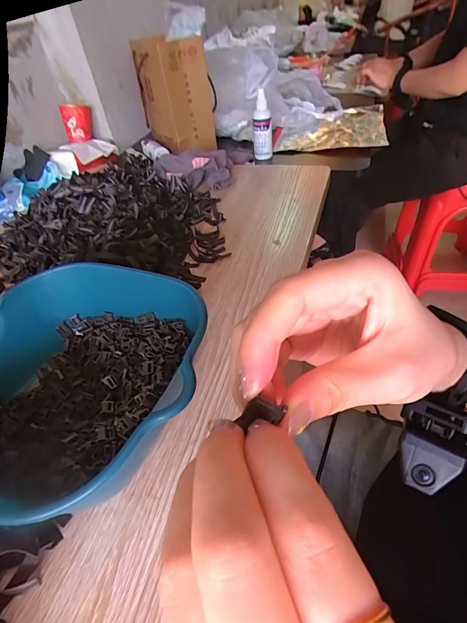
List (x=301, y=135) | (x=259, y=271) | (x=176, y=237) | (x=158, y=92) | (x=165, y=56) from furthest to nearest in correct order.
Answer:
(x=301, y=135), (x=158, y=92), (x=165, y=56), (x=176, y=237), (x=259, y=271)

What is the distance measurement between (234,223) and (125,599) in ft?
1.50

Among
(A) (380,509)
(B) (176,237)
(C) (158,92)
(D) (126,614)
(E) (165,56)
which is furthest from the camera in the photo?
(C) (158,92)

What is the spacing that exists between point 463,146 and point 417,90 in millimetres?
213

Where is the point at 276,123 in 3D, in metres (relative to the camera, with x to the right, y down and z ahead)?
(0.105, -0.456, 0.852)

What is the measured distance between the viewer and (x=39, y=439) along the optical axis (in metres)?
0.28

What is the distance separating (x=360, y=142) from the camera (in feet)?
2.50

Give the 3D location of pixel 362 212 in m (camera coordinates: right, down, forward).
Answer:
(0.467, -0.358, 1.270)

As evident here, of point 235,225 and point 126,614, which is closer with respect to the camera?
point 126,614

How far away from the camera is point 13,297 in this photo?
337 millimetres

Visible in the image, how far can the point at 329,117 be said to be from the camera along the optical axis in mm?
897

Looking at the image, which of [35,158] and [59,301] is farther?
[35,158]

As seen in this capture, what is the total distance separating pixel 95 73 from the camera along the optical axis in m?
0.80

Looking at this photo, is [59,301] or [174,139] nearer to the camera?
[59,301]

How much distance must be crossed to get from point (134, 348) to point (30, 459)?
0.12m

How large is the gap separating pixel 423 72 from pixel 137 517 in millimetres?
1191

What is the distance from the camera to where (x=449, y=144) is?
101.1cm

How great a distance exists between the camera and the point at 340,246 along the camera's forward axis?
1.45m

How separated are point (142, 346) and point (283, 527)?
0.28m

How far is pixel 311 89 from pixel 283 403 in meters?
1.13

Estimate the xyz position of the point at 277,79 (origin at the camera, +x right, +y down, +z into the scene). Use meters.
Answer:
(0.119, -0.625, 0.947)

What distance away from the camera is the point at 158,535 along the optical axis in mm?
250

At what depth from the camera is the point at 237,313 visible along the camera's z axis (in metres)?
0.40
